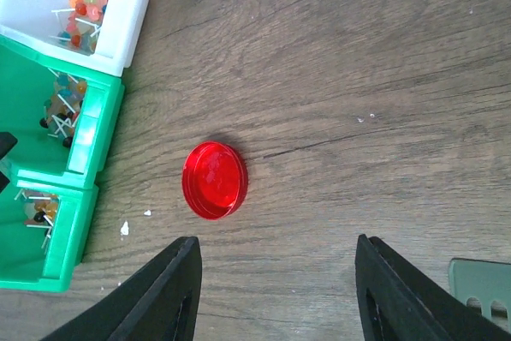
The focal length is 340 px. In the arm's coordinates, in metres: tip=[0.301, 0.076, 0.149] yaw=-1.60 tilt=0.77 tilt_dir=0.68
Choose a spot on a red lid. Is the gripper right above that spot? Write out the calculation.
Red lid: pixel (214, 170)
Going straight down, the gripper lands at: (393, 211)
Error right in the picture ≈ -0.148 m
Error up in the picture ≈ 0.027 m
Picture right, in the arm's axes = (cos(yaw), sin(yaw)) = (cos(-1.60), sin(-1.60)) = (-0.029, -1.000)
Picture up, in the arm's axes = (-sin(yaw), cos(yaw)) = (1.000, -0.029)
Move = error right × picture right + error up × picture up = -0.148 × (-0.029, -1.000) + 0.027 × (1.000, -0.029) = (0.031, 0.147) m
Goal = tip + move = (0.301, 0.076) + (0.031, 0.147) = (0.332, 0.223) m
Distance to move = √(0.031² + 0.147²) = 0.150 m
Lined up (within 0.02 m)? 0.150 ≥ 0.02, so no
